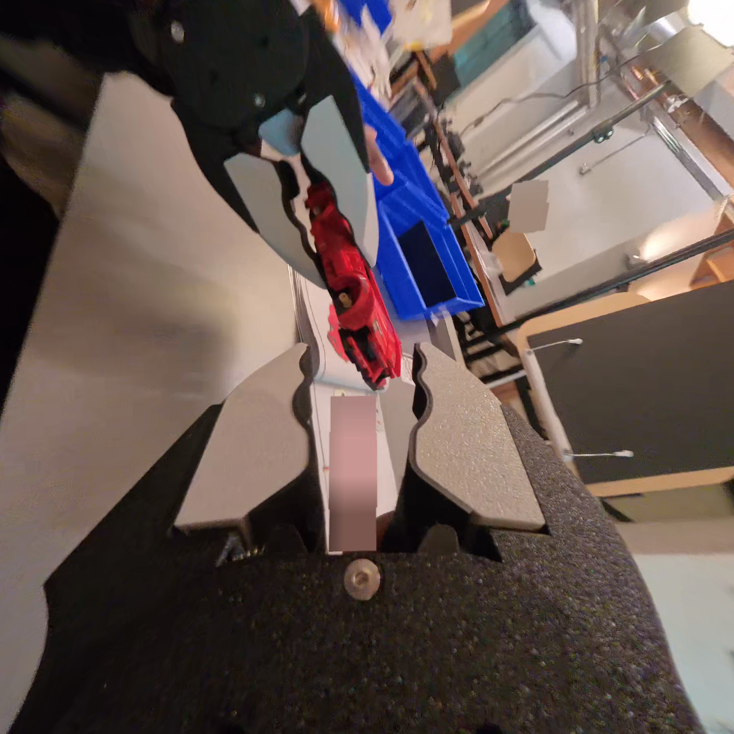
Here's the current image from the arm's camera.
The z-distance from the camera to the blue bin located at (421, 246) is 63.0 cm.
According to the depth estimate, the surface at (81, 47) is 20.4 cm from the camera.
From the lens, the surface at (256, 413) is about 8.9 cm away.
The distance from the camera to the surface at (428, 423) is 8.6 cm.
